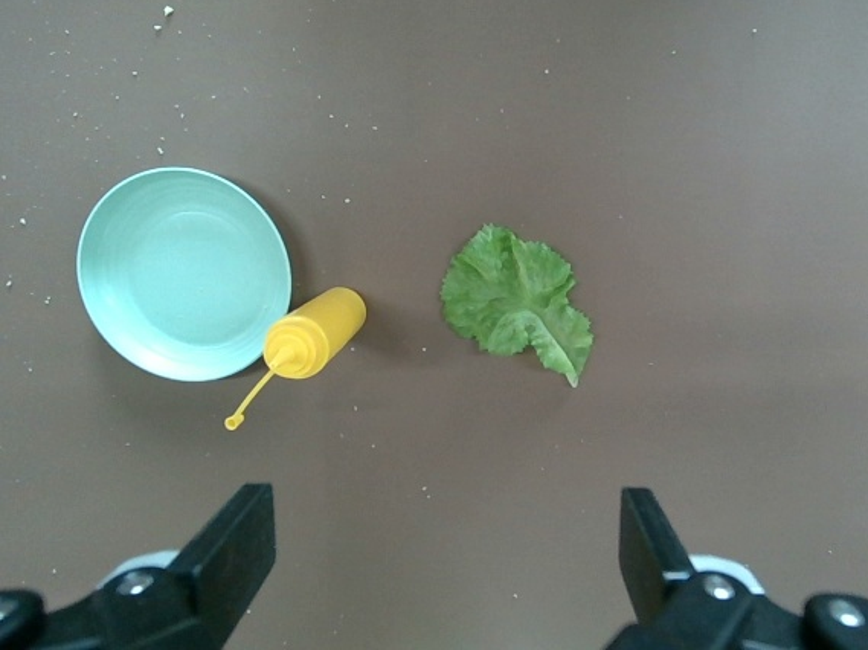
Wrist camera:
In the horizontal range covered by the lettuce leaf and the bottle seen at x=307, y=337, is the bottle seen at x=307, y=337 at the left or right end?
left
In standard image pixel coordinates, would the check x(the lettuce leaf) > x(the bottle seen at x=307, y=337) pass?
yes
